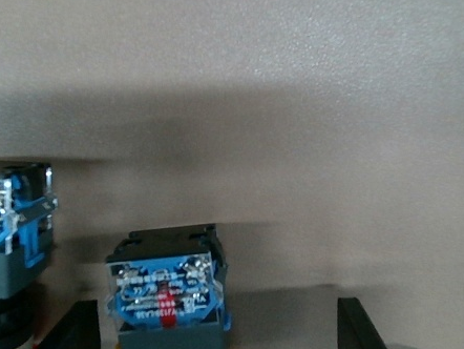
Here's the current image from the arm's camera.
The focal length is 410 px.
Q1. Compute the distance between the fingertips and the yellow button located at x=165, y=300. I need it in centimetres. Tell me briefly.
A1. 4.0 cm away.

